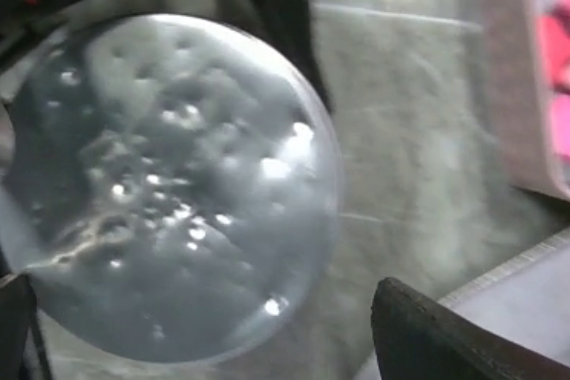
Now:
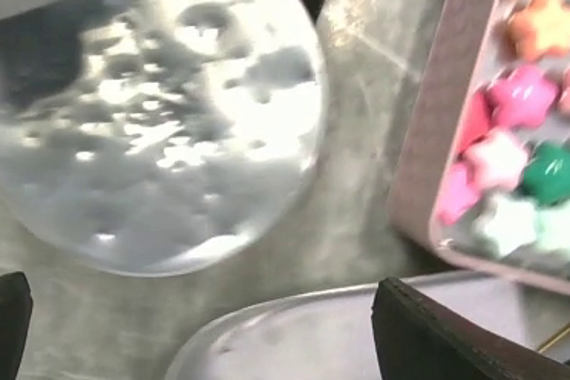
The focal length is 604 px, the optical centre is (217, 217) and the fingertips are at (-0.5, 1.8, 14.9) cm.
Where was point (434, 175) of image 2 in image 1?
[533, 124]
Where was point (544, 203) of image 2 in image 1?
out of view
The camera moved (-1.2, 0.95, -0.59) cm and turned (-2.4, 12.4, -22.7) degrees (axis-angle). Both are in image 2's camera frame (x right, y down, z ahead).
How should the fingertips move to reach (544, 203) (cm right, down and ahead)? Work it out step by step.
Match in image 1: out of view, so can't triangulate
Estimated depth: about 22.7 cm
Right of the camera = (x - centre x) * depth / focal length = (544 - 217) * 22.7 / 604 = 12.3 cm
Down from the camera = (y - centre y) * depth / focal length = (203 - 217) * 22.7 / 604 = -0.5 cm
From the fingertips = (right, down, depth) - fingertips = (12.3, -0.5, 22.7) - (-0.5, 1.8, 14.9) = (12.8, -2.3, 7.8) cm
Would closing now pinch that exact spot? no
